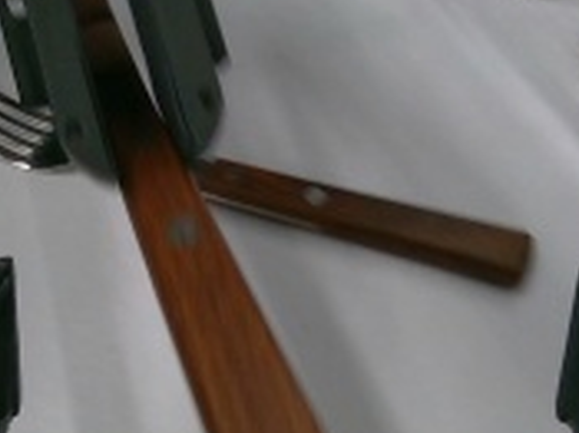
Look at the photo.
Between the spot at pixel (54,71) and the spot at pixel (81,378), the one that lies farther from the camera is the spot at pixel (81,378).
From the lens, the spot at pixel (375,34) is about 27.5 centimetres away.
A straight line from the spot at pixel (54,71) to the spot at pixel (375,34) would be 17.1 centimetres long.
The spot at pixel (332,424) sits 17.9 centimetres from the camera.
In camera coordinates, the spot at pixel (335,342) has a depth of 19.4 centimetres.
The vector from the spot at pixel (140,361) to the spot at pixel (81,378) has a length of 1.7 centimetres.
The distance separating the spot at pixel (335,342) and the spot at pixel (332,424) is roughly 2.3 centimetres.
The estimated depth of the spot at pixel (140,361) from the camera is 19.2 centimetres.
